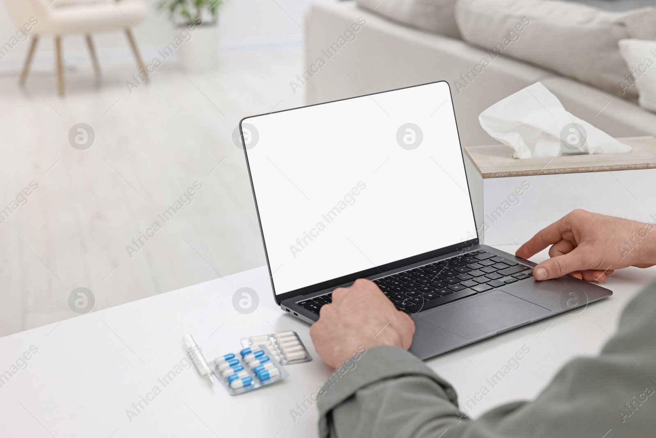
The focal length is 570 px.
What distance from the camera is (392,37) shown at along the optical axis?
7.84 ft

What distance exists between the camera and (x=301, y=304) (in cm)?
74

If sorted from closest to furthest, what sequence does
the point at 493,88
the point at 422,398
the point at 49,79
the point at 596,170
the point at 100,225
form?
the point at 422,398 < the point at 596,170 < the point at 493,88 < the point at 100,225 < the point at 49,79

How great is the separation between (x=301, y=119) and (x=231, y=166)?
221cm

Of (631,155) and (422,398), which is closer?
(422,398)

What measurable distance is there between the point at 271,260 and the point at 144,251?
1543mm

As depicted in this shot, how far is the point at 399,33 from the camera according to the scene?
2.36 m

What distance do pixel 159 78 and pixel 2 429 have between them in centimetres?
451

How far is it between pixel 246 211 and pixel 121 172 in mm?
824

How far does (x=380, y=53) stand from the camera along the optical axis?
8.22 feet

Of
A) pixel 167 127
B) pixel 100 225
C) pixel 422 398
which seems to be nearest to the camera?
pixel 422 398

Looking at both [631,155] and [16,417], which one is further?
[631,155]

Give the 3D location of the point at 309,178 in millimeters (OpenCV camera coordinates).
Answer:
(-25, -54, 772)

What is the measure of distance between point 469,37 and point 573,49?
20.0 inches

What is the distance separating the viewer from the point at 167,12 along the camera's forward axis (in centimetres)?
513

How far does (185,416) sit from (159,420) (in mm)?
25

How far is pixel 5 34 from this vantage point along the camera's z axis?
4758mm

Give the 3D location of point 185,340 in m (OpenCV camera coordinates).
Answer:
(-0.17, 0.14, 0.68)

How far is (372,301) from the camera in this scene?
635 millimetres

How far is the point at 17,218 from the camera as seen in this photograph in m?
2.40

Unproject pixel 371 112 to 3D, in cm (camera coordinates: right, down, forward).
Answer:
(6, -15, 83)

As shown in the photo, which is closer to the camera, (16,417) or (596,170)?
(16,417)

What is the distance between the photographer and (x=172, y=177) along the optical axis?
2.82 meters
